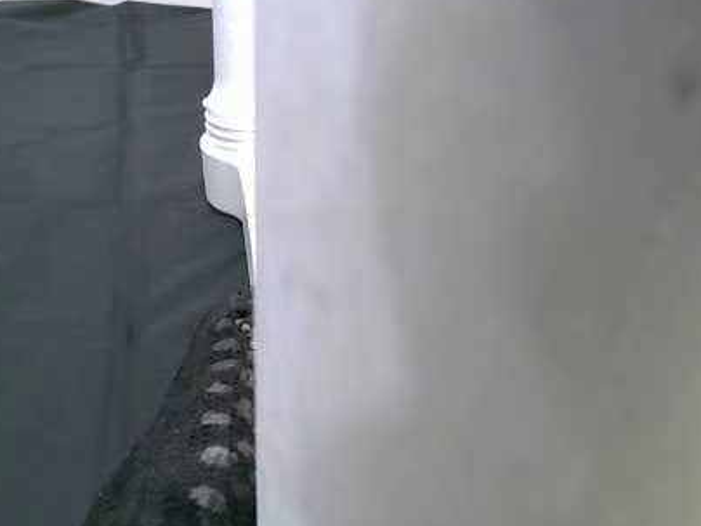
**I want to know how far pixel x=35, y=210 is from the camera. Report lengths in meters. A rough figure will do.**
0.33

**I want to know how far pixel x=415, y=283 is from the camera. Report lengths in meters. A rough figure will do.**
0.05

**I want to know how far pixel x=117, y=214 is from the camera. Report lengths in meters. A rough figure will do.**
0.33

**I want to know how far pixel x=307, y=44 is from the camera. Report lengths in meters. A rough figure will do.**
0.05

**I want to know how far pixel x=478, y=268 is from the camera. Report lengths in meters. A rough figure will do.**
0.05

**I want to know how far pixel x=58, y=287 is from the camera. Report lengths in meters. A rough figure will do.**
0.29

